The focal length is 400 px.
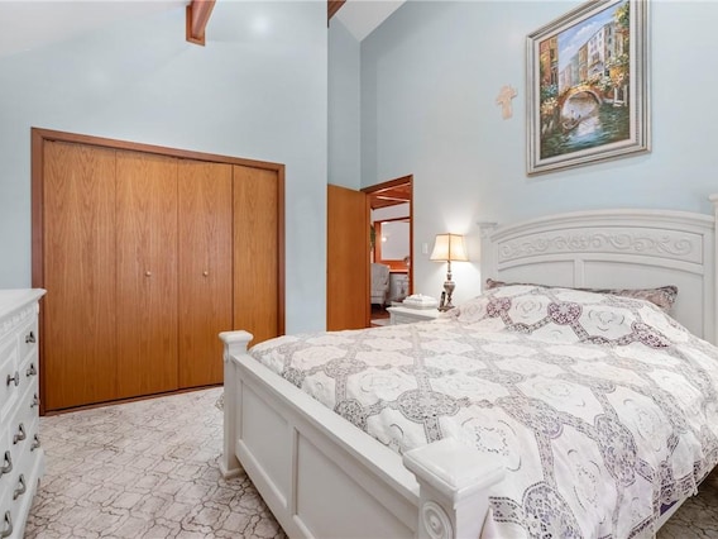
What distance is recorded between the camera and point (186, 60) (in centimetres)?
310

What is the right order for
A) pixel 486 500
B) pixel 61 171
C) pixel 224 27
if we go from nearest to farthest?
pixel 486 500 < pixel 61 171 < pixel 224 27

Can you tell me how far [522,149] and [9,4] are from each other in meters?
3.20

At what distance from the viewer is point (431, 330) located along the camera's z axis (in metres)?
2.13

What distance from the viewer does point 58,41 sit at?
2637mm

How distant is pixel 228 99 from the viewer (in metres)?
3.30

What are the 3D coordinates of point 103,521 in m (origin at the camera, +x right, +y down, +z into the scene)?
(-1.03, 1.01, 1.60)

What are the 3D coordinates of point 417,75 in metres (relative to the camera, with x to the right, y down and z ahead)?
(0.57, -1.89, 3.88)

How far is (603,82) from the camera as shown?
2445 millimetres

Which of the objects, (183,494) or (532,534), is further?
(183,494)

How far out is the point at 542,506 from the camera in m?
0.80

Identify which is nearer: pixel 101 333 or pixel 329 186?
pixel 101 333

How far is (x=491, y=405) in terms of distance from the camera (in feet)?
3.39

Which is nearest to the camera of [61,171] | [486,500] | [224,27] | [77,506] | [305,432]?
[486,500]

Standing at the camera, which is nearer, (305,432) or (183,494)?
(305,432)

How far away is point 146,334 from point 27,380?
1.41 metres

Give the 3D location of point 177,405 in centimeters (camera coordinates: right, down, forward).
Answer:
(-129, 97, 283)

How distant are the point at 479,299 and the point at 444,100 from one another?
2021 millimetres

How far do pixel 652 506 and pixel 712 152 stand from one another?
1.89 m

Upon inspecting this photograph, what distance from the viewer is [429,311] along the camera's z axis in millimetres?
3125

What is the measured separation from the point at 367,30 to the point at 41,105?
336cm

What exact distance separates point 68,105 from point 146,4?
0.91 meters

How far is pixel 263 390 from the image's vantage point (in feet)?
5.13
